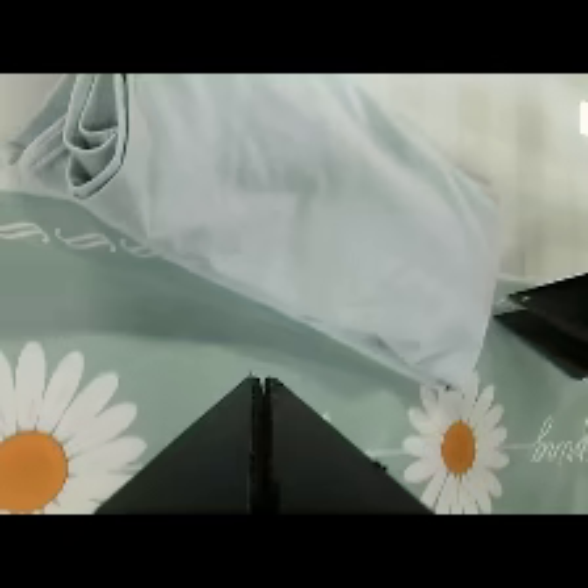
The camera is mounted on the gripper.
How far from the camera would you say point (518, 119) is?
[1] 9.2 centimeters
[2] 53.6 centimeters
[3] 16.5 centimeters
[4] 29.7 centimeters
2

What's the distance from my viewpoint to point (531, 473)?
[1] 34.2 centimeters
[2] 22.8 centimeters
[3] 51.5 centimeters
3

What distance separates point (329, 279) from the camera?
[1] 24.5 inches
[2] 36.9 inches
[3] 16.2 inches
3

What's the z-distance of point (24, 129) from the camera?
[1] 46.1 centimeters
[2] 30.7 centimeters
2

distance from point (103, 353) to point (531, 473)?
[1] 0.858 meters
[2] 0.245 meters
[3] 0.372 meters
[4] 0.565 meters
3

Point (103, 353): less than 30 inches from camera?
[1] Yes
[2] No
1

